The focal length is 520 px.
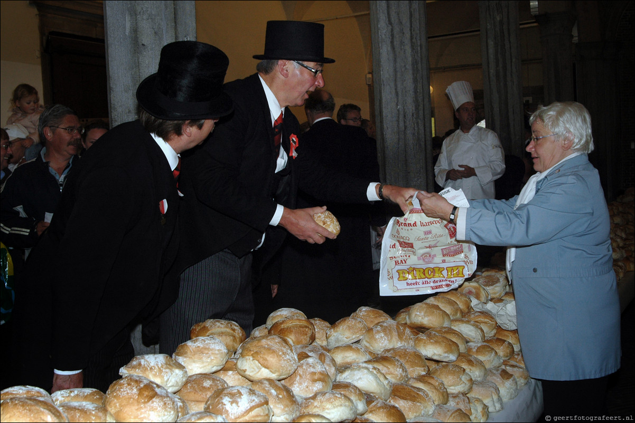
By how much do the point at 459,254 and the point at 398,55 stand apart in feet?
7.15

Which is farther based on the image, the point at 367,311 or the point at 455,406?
the point at 367,311

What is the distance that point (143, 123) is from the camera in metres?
2.14

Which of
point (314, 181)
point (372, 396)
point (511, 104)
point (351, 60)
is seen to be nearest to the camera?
point (372, 396)

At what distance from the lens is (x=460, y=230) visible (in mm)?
2424

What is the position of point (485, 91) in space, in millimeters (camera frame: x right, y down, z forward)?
(2677, -1918, 8312)

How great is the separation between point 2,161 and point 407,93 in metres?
3.44

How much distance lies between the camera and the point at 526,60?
18266 millimetres

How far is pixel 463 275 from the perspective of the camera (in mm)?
2828

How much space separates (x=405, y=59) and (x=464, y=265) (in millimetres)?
2187

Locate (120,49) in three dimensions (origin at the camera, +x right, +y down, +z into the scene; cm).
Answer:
(-115, -94, 304)

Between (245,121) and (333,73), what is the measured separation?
12641 mm

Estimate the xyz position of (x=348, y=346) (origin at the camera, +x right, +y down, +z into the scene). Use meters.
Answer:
(0.12, 0.54, 2.09)

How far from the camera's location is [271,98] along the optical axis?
8.89 feet

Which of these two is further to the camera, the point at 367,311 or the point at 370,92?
the point at 370,92

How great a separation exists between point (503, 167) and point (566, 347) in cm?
359

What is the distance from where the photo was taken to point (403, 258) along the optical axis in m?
2.90

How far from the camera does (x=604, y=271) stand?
2.44 m

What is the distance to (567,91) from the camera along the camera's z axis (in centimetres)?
1176

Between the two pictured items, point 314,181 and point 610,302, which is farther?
point 314,181

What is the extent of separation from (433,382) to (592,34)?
16549 millimetres

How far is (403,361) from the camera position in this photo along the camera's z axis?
2.04m

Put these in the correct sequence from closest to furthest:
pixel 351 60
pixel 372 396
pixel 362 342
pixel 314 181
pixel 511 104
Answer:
1. pixel 372 396
2. pixel 362 342
3. pixel 314 181
4. pixel 511 104
5. pixel 351 60
